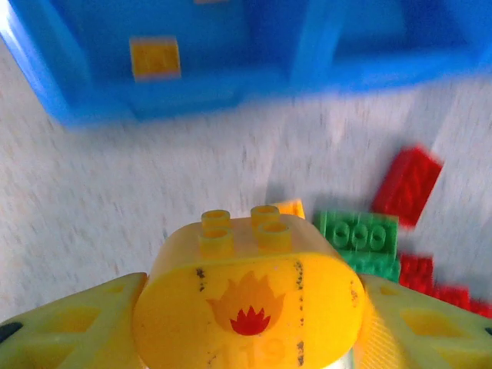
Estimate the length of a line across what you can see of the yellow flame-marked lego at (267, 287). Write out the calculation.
Physical size ≈ 5.1 cm
Edge pixels: (145, 287), (361, 287)
Apparent size = 361 - 145 = 216 px
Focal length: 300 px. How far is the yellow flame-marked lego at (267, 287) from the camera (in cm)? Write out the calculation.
Distance = focal length × physical size / apparent size = 300 × 5.1 / 216 = 7.1 cm
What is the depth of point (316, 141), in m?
0.25
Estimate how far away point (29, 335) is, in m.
0.06
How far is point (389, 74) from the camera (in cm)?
21.2
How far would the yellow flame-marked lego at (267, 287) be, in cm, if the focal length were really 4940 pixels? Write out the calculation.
Distance = focal length × physical size / apparent size = 4940 × 5.1 / 216 = 116.6 cm
